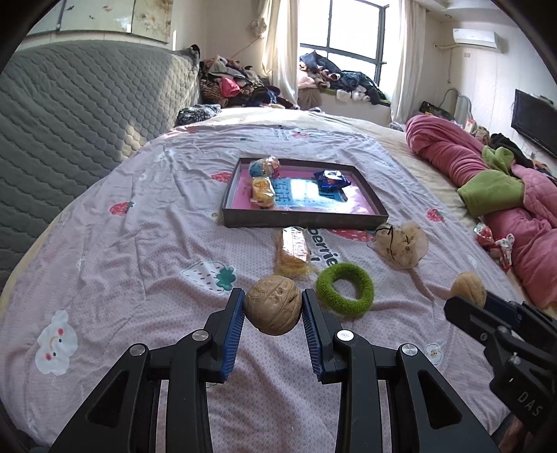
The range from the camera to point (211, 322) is 0.090 m.
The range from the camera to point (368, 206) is 0.428 m.
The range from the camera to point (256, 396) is 0.158 m.
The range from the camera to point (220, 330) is 0.083 m.
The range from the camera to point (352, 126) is 1.195 m.
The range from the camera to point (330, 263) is 0.305 m.
